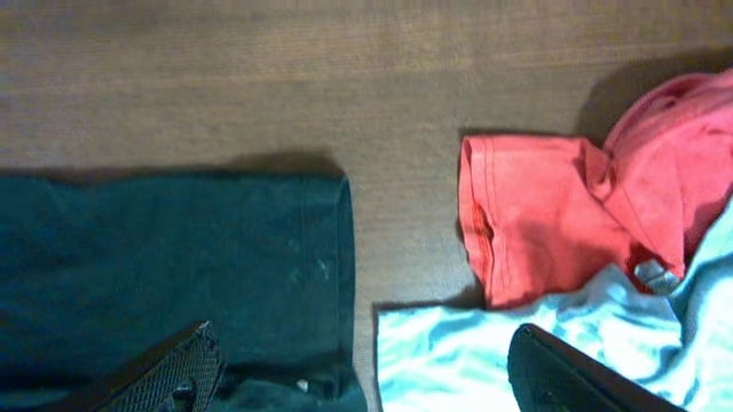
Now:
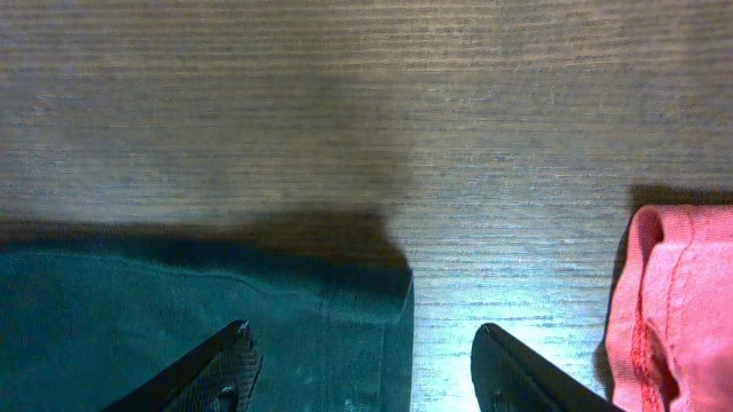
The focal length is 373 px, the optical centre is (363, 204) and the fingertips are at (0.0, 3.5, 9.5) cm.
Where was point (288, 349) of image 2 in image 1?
[284, 230]
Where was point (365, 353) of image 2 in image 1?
[327, 229]
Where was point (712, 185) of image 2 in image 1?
[498, 126]
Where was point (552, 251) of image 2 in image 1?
[422, 165]
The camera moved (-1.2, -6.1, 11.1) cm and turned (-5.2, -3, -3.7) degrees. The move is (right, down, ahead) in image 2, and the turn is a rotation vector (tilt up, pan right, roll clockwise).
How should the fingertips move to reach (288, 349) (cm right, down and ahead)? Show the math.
Match in image 1: (284, 230)
Lens distortion: small
With the camera's turn undone = (284, 230) rotated by (5.2, 3, 3.7) degrees = (304, 192)
Parallax in y = 192 - 349 = -157 px
Pixels from centre = 192 - 204 = -12 px
Depth = (focal length * move down - pixels from centre * move ahead) / parallax = (373 * (-6.1) - (-12) * 11.1) / (-157) = (-2275.3 - (-133.2)) / (-157) = -2142.1 / (-157) = 13.6 cm
Right of the camera = (x - centre x) * depth / focal length = (288 - 363) * 13.6 / 373 = -2.7 cm
Down from the camera = (y - centre y) * depth / focal length = (349 - 204) * 13.6 / 373 = 5.3 cm
Offset = (right, down, depth) - fingertips = (-2.7, 5.3, 13.6) - (0.0, 3.5, 9.5) = (-2.7, 1.8, 4.1) cm
Between the fingers? no
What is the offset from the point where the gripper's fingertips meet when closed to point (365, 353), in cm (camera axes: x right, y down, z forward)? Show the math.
Match in image 1: (327, 229)
Lens distortion: small
With the camera's turn undone = (327, 229) rotated by (5.2, 3, 3.7) degrees = (346, 193)
Parallax in y = 193 - 353 = -160 px
Pixels from centre = 193 - 204 = -11 px
Depth = (focal length * move down - pixels from centre * move ahead) / parallax = (373 * (-6.1) - (-11) * 11.1) / (-160) = (-2275.3 - (-122.1)) / (-160) = -2153.2 / (-160) = 13.5 cm
Right of the camera = (x - centre x) * depth / focal length = (365 - 363) * 13.5 / 373 = 0.1 cm
Down from the camera = (y - centre y) * depth / focal length = (353 - 204) * 13.5 / 373 = 5.4 cm
Offset = (right, down, depth) - fingertips = (0.1, 5.4, 13.5) - (0.0, 3.5, 9.5) = (0.1, 1.9, 4.0) cm
Between the fingers? no
